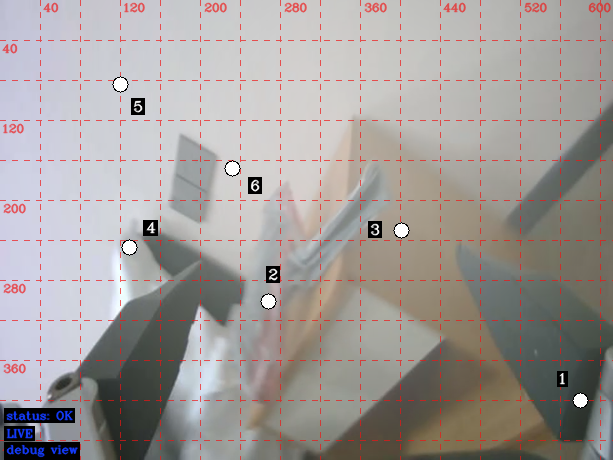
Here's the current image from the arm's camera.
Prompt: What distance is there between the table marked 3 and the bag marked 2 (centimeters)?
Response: 21.5 centimeters

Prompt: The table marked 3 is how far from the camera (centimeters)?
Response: 47.2 centimeters

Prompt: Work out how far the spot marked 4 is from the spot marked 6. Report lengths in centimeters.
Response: 32.1 centimeters

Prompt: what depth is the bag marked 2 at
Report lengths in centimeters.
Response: 42.0 centimeters

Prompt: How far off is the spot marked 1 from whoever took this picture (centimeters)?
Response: 7.2 centimeters

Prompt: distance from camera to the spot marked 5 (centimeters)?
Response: 66.8 centimeters

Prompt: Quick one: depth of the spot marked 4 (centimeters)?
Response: 79.1 centimeters

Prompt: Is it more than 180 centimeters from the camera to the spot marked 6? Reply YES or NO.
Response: NO

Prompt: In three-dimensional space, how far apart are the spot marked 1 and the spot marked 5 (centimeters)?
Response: 80.4 centimeters

